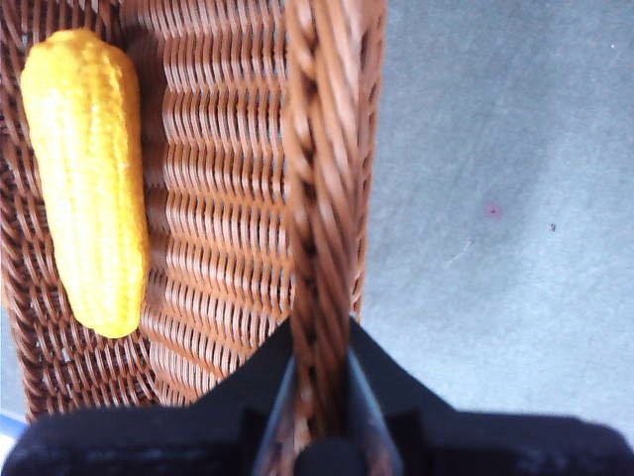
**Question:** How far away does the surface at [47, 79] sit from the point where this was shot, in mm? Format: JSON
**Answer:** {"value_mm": 189}

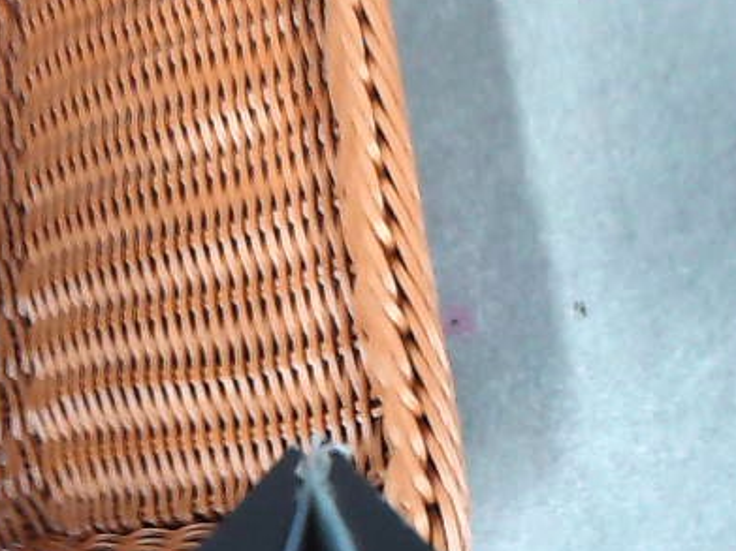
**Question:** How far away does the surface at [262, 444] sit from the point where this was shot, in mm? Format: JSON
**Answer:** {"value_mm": 269}

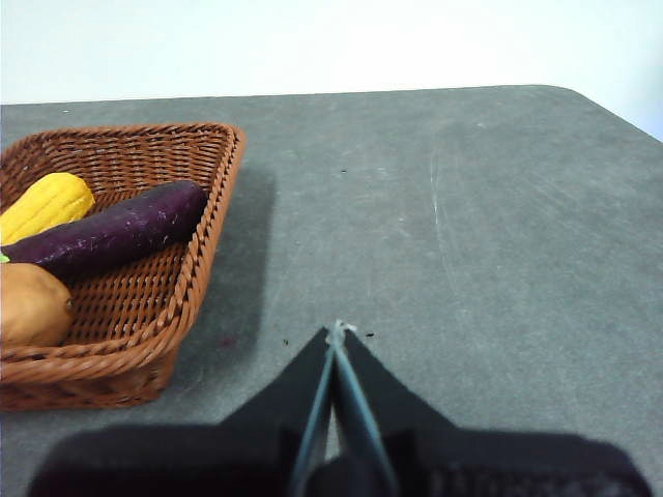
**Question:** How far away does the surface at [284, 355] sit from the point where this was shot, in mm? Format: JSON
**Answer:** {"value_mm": 284}

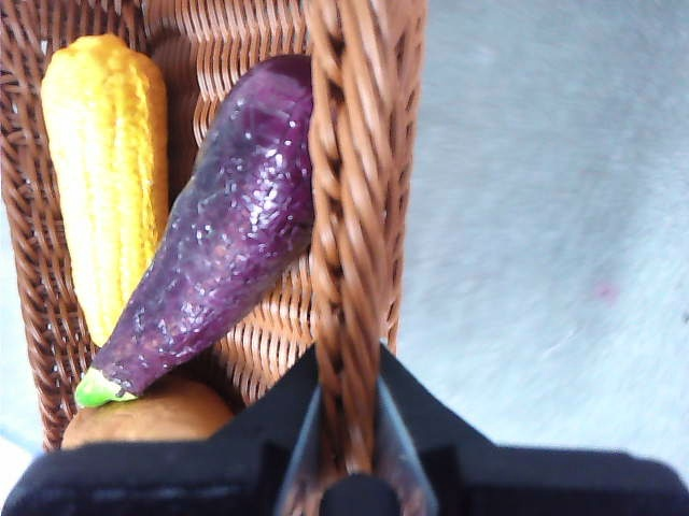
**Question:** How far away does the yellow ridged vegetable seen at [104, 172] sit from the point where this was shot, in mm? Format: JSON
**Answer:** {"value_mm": 194}

